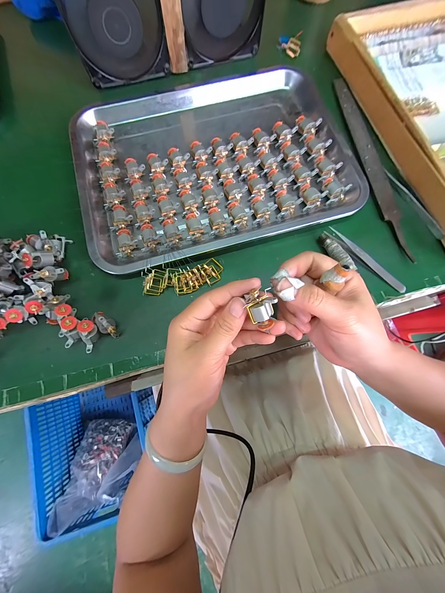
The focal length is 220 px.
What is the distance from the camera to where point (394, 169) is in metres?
0.303

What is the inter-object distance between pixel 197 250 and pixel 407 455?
12.60 inches

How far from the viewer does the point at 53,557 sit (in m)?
0.863

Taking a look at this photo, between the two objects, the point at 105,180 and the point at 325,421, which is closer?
the point at 105,180

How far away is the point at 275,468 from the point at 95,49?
2.031ft

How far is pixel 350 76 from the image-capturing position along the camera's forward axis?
341 mm

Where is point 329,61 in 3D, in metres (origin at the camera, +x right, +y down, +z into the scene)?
(0.176, -0.386, 0.367)

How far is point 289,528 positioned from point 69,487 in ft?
3.070

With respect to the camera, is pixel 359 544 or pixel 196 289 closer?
pixel 359 544

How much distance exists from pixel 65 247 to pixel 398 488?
41.5 cm

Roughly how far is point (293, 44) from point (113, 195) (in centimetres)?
39.2

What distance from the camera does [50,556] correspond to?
85.7 centimetres

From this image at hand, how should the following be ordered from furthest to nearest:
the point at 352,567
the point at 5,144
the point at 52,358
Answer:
the point at 5,144
the point at 52,358
the point at 352,567

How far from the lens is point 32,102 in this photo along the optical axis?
0.354 metres

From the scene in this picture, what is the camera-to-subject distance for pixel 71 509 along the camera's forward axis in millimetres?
708

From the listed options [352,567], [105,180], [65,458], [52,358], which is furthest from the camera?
[65,458]

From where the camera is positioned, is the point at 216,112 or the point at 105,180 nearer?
the point at 105,180

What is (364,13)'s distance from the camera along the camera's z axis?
340 mm

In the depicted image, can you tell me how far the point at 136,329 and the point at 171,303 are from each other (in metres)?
0.048

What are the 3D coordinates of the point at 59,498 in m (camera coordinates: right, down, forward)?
(-0.519, 0.642, 0.712)

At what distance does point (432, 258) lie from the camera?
0.273 m

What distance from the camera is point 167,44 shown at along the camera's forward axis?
0.319m

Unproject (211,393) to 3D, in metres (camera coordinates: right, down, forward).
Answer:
(-0.009, 0.078, 0.178)
